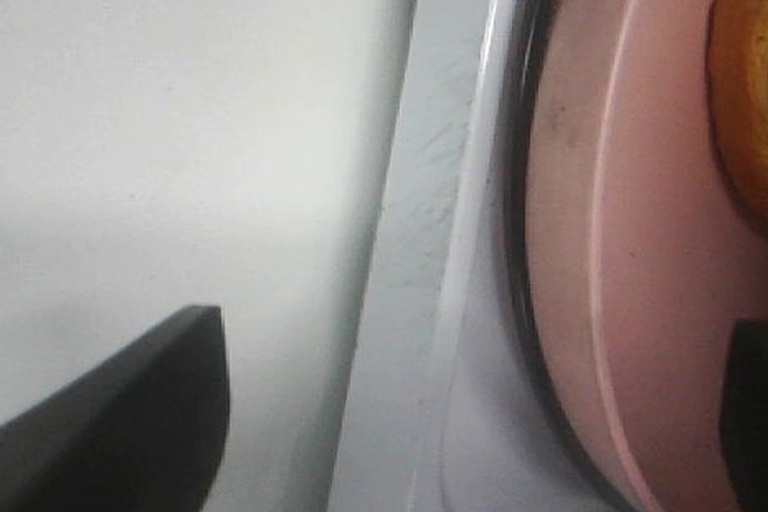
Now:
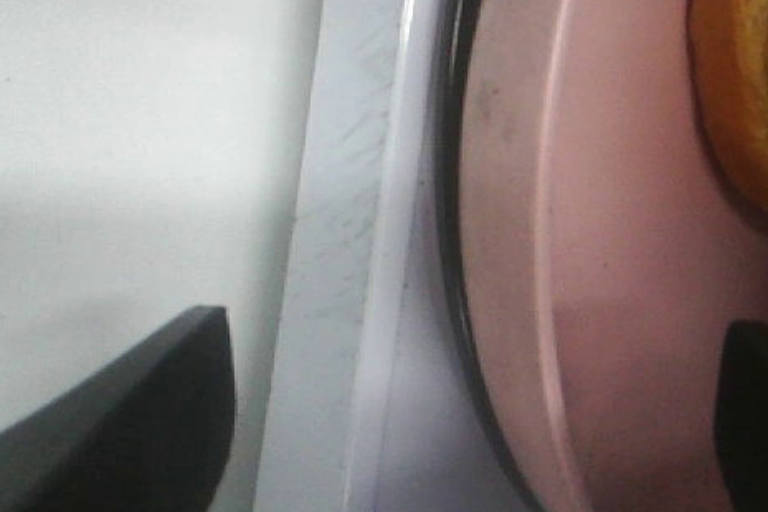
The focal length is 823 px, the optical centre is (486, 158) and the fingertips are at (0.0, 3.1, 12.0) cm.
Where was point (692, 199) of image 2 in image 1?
[705, 208]
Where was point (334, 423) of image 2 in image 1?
[412, 369]
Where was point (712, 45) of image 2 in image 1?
[727, 77]
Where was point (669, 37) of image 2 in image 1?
[694, 72]
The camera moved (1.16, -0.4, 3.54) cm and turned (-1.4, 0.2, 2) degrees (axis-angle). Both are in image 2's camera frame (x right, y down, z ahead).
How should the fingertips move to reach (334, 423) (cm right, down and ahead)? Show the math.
In image 1: (412, 369)
Lens distortion: small
Corrected for the turn = (412, 369) rotated by (1.4, -0.2, -2) degrees = (417, 350)
Disparity in x = 417 - 334 = 83 px
Pixels from centre = 417 - 486 = -69 px
Depth = (focal length * move right - pixels from centre * move ahead) / disparity = (823 * 1.16 - (-69) * 3.54) / 83 = (954.68 - (-244.26)) / 83 = 1198.94 / 83 = 14.4 cm
Right of the camera = (x - centre x) * depth / focal length = (334 - 486) * 14.4 / 823 = -2.7 cm
Down from the camera = (y - centre y) * depth / focal length = (423 - 158) * 14.4 / 823 = 4.6 cm
Offset = (right, down, depth) - fingertips = (-2.7, 4.6, 14.4) - (0.0, 3.1, 12.0) = (-2.7, 1.5, 2.4) cm
Would closing now pinch that exact spot? no
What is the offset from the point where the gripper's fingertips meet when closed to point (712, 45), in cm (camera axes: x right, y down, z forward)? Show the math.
In image 1: (727, 77)
Lens distortion: small
Corrected for the turn = (727, 77) rotated by (1.4, -0.2, -2) degrees = (721, 48)
Disparity in x = 721 - 712 = 9 px, too small to triangulate
Estimated depth: about 18.4 cm
Right of the camera = (x - centre x) * depth / focal length = (712 - 486) * 18.4 / 823 = 5.1 cm
Down from the camera = (y - centre y) * depth / focal length = (45 - 158) * 18.4 / 823 = -2.5 cm
Offset = (right, down, depth) - fingertips = (5.1, -2.5, 18.4) - (0.0, 3.1, 12.0) = (5.1, -5.6, 6.4) cm
Would closing now pinch that exact spot? no
